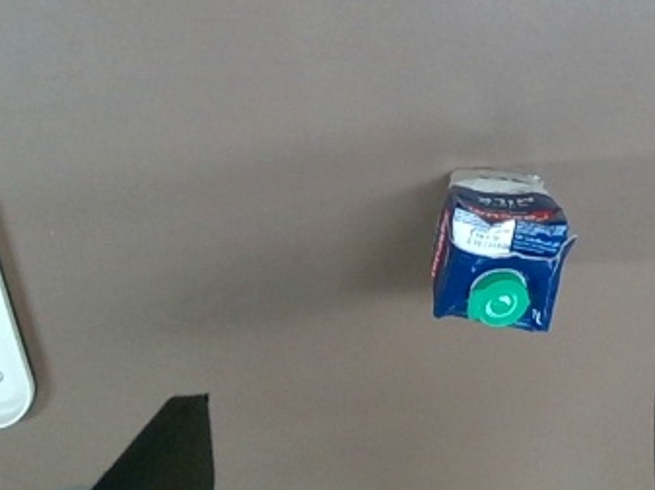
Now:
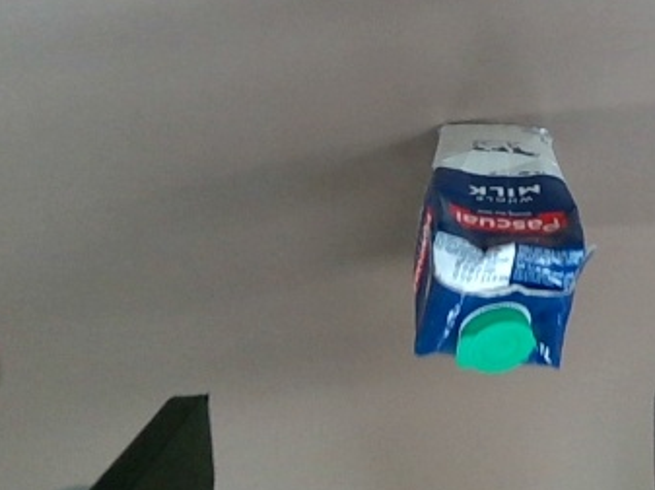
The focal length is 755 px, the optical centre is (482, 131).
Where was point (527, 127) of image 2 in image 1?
[523, 173]
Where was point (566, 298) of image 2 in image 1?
[554, 264]
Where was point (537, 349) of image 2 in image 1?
[531, 311]
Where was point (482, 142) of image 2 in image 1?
[487, 175]
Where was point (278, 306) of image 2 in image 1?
[304, 330]
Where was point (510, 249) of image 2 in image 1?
[511, 223]
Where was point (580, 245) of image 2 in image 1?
[564, 224]
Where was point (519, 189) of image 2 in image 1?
[517, 200]
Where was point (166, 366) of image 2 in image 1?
[199, 387]
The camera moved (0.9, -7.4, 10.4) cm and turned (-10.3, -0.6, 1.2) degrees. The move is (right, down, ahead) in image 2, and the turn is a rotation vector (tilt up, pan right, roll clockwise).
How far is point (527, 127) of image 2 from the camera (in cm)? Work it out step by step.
In image 1: (523, 173)
Lens distortion: small
With the camera's turn undone = (523, 173) rotated by (10.3, 0.6, -1.2) degrees = (531, 36)
Disparity in y = 36 - 127 = -91 px
Pixels from centre = 36 - 131 = -95 px
Depth = (focal length · move down - pixels from centre · move ahead) / disparity = (755 · (-7.4) - (-95) · 10.4) / (-91) = (-5587 - (-988)) / (-91) = -4599 / (-91) = 50.5 cm
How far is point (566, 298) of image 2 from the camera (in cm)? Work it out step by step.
In image 1: (554, 264)
Lens distortion: small
With the camera's turn undone = (554, 264) rotated by (10.3, 0.6, -1.2) degrees = (562, 125)
Disparity in y = 125 - 298 = -173 px
Pixels from centre = 125 - 131 = -6 px
Depth = (focal length · move down - pixels from centre · move ahead) / disparity = (755 · (-7.4) - (-6) · 10.4) / (-173) = (-5587 - (-62.4)) / (-173) = -5524.6 / (-173) = 31.9 cm
